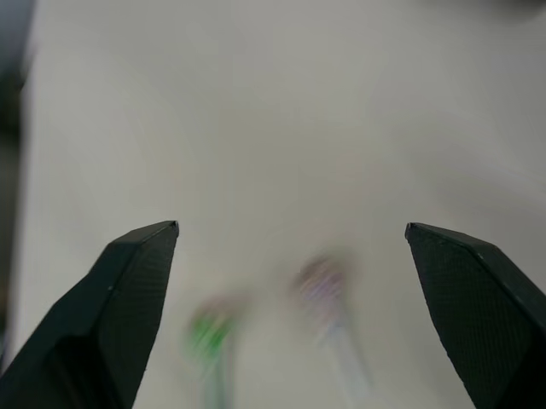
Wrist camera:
Of the surface at column 475, row 344 and the surface at column 217, row 341, which lies nearer to the camera?
(a) the surface at column 217, row 341
(b) the surface at column 475, row 344
(b) the surface at column 475, row 344
What depth would a depth sensor at the camera report for the surface at column 140, row 356?
(a) 0.181 m
(b) 0.045 m
(c) 0.113 m
(d) 0.071 m
(d) 0.071 m
distance the surface at column 473, row 304 and the surface at column 217, row 341
(a) 0.155 m
(b) 0.033 m
(c) 0.055 m
(d) 0.092 m
(a) 0.155 m
What's the straight distance from the surface at column 475, row 344 over to the surface at column 442, row 250?
(a) 0.010 m
(b) 0.023 m
(c) 0.005 m
(d) 0.002 m
(b) 0.023 m
Estimate how far the surface at column 461, row 274 lies from the surface at column 140, row 356 in the physical scene.
(a) 0.252 m
(b) 0.472 m
(c) 0.135 m
(d) 0.072 m
(d) 0.072 m
